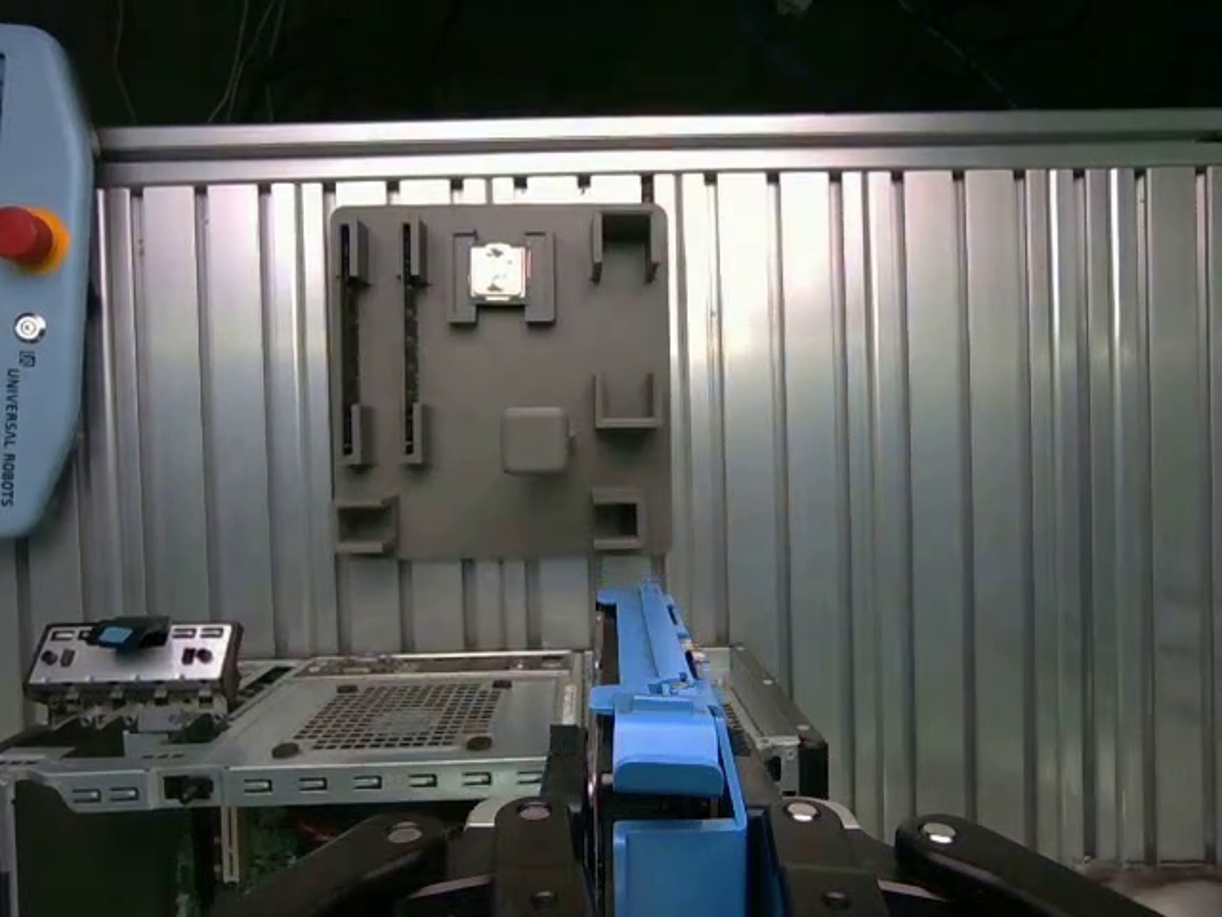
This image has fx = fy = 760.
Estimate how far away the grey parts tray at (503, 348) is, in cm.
47.0
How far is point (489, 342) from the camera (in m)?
0.464
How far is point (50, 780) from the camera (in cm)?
29.9
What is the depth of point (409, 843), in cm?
9.8
